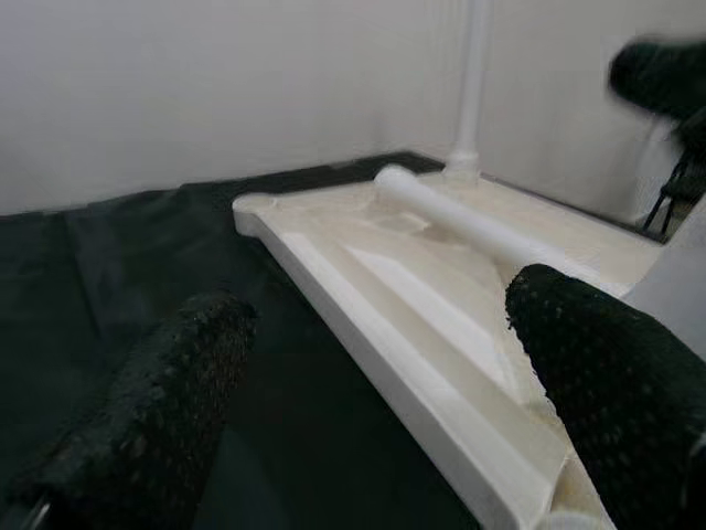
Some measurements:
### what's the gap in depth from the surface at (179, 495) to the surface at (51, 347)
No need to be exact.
11 inches

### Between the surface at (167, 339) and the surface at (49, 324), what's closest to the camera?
the surface at (167, 339)

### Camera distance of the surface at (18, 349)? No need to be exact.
14 inches

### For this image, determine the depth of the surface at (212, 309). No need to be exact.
3 inches

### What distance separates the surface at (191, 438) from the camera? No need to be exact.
3 inches

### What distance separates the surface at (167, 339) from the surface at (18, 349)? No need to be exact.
15 inches

